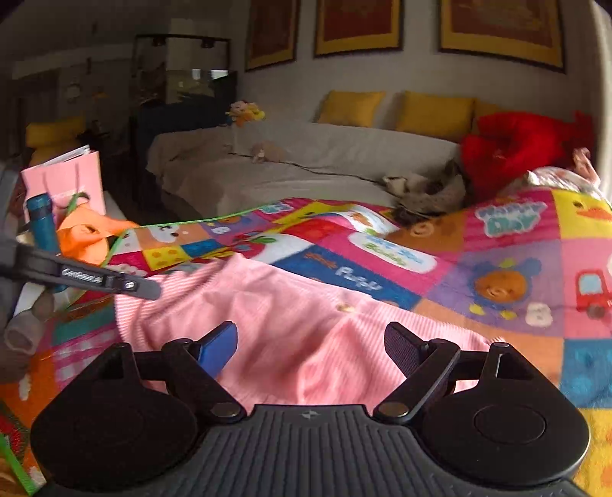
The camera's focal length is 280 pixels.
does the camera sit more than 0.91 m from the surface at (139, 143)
Yes

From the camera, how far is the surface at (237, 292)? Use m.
0.26

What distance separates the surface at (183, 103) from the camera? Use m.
1.96

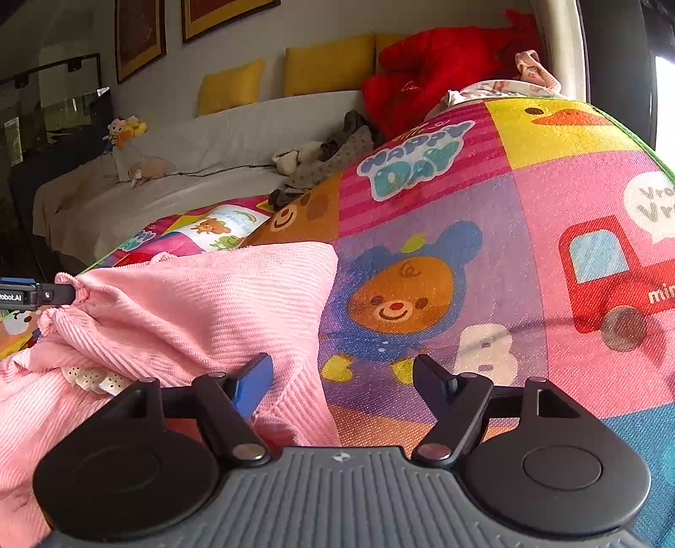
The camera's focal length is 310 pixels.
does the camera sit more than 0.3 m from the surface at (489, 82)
Yes

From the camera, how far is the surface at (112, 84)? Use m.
1.55

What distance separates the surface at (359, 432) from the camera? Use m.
0.15

